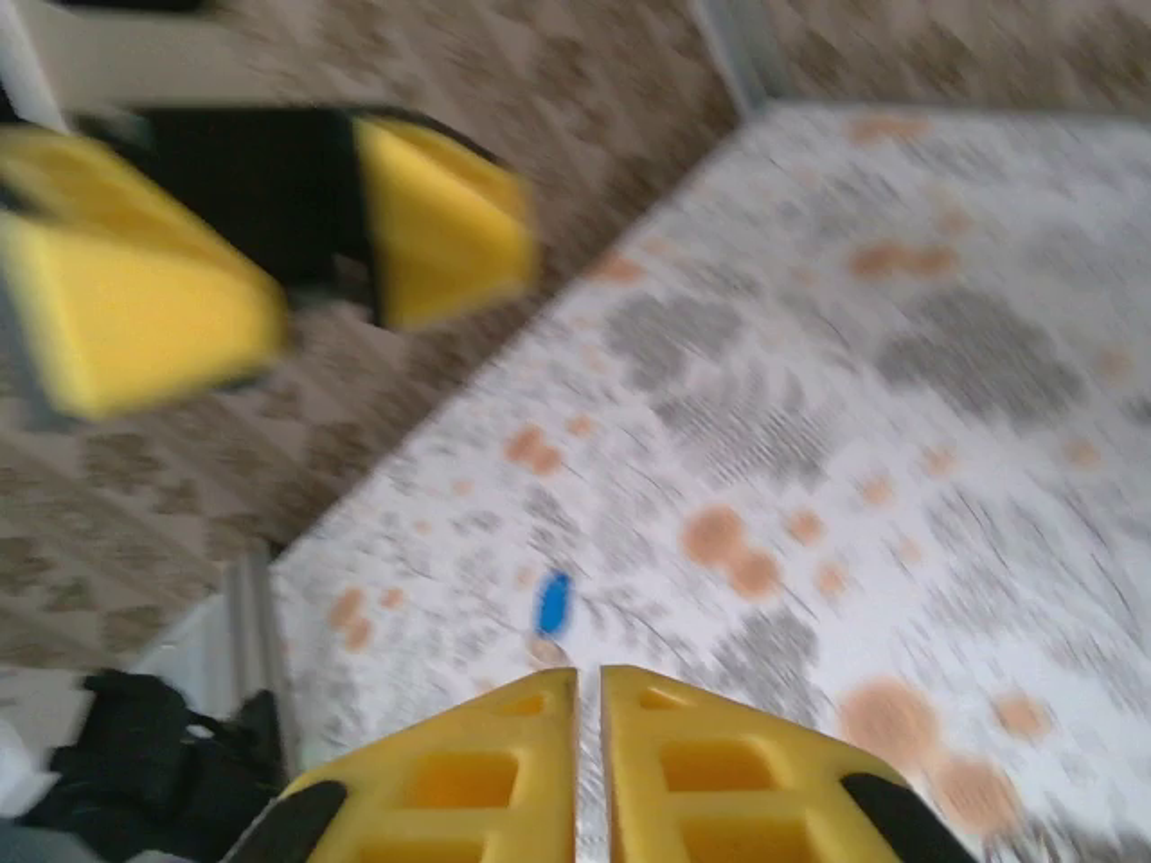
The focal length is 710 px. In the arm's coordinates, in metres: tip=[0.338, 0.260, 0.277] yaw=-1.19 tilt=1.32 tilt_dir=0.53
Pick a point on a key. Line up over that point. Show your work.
Key: at (553, 603)
Going straight down, the gripper lands: below the image
Gap right in the image ≈ -0.169 m
Gap up in the image ≈ 0.225 m
Image right, in the arm's axes = (cos(yaw), sin(yaw)) = (cos(-1.19), sin(-1.19)) = (0.372, -0.928)
Image up, in the arm's axes = (-sin(yaw), cos(yaw)) = (0.928, 0.372)
Move = gap right × image right + gap up × image up = -0.169 × (0.372, -0.928) + 0.225 × (0.928, 0.372) = (0.146, 0.241) m
New position = tip + move = (0.338, 0.260) + (0.146, 0.241) = (0.484, 0.501) m
Length of the move = √(0.146² + 0.241²) = 0.282 m
Lined up to begin with (within 0.02 m)? 0.282 ≥ 0.02, so no
